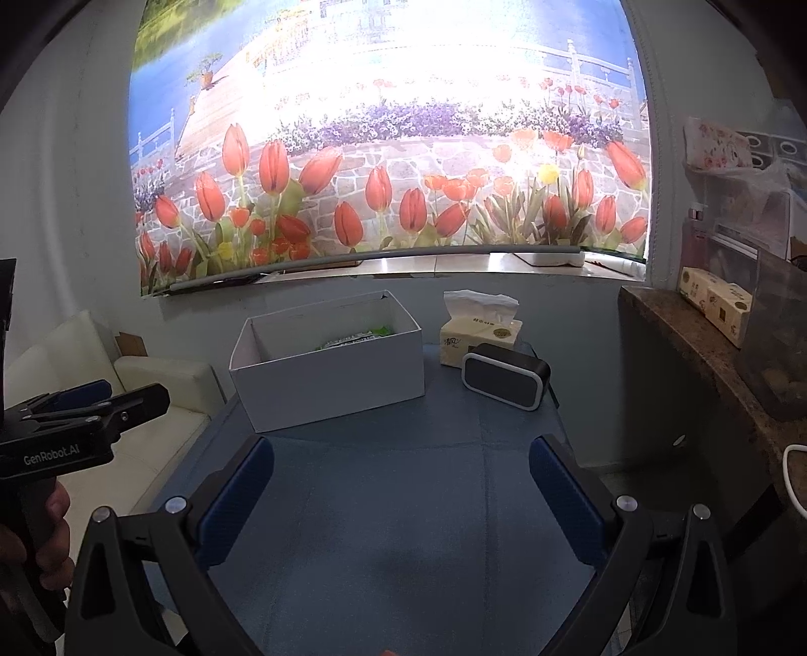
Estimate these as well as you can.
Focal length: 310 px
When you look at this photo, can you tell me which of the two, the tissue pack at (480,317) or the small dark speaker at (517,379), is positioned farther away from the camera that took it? The tissue pack.
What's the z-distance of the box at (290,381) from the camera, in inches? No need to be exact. 17 in.
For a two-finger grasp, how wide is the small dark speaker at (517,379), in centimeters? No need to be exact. 8 cm.
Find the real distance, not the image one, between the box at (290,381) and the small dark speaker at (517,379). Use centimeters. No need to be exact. 33 cm.
